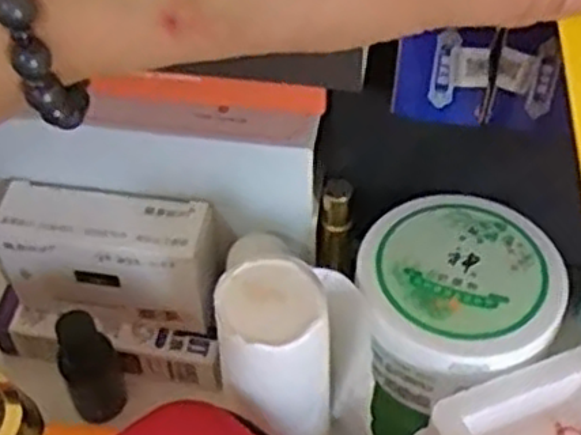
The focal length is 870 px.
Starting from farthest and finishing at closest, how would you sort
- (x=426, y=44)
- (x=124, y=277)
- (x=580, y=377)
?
(x=124, y=277)
(x=580, y=377)
(x=426, y=44)

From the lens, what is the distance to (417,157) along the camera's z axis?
1.413 feet

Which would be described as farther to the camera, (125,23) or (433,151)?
(433,151)

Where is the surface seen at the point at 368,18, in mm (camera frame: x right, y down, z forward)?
(19, -50, 218)

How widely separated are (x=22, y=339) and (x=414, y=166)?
0.241 m

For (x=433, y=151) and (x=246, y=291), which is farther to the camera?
(x=433, y=151)

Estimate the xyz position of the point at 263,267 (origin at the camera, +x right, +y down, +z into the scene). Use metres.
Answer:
(-0.012, 0.022, 0.387)

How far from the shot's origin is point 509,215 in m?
0.433

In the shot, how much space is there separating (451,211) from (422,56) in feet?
0.324

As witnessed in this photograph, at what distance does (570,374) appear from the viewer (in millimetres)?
392

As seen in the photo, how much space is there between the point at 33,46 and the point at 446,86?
0.690 ft

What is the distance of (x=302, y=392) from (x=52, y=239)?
0.495 ft

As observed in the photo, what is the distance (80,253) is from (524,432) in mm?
232

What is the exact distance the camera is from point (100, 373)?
0.453 m

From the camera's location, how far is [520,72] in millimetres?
361

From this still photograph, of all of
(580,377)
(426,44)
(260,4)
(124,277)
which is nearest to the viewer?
(260,4)

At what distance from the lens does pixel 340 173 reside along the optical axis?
44.1cm

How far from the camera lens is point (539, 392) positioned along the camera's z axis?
389 mm

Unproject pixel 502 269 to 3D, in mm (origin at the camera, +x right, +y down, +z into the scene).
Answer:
(98, 24, 411)

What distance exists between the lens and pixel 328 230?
455mm

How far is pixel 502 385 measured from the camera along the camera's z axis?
0.385 metres

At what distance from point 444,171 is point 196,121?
12.5 cm

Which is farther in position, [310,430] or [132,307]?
[132,307]
